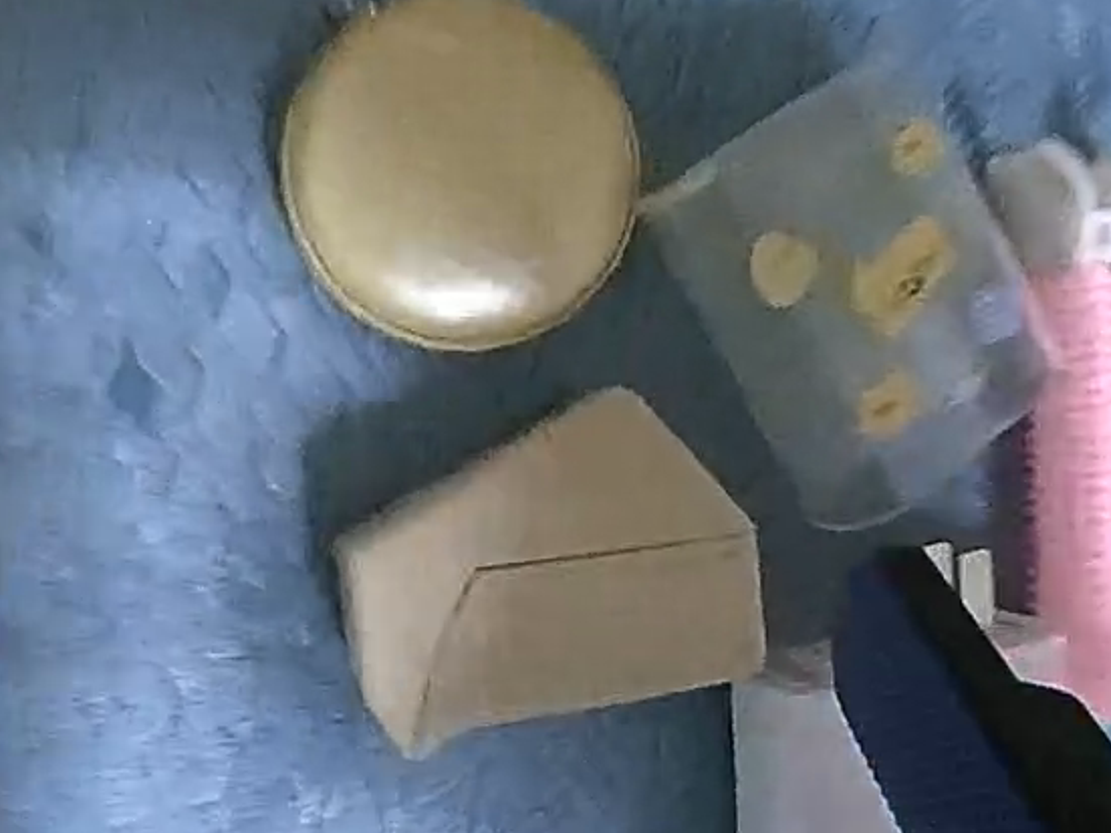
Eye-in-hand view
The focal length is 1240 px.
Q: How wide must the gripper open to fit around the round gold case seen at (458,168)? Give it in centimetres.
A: 5.4
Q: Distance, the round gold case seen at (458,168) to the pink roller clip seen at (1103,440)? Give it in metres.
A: 0.120
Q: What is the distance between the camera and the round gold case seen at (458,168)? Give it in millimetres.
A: 180
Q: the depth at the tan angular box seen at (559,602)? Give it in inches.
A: 6.6
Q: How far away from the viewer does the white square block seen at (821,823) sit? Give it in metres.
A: 0.165
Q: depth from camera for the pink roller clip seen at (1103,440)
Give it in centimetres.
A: 18.6
